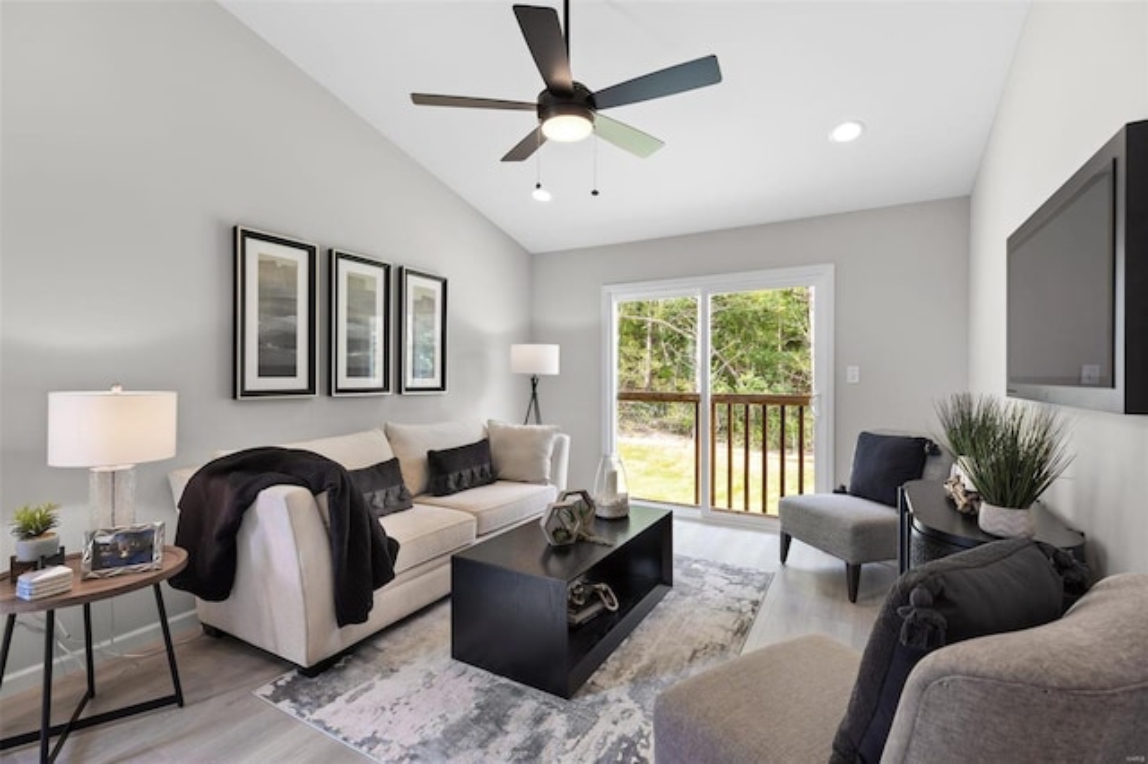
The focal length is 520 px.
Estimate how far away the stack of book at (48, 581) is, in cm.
159.3
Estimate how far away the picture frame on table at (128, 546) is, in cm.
180.2
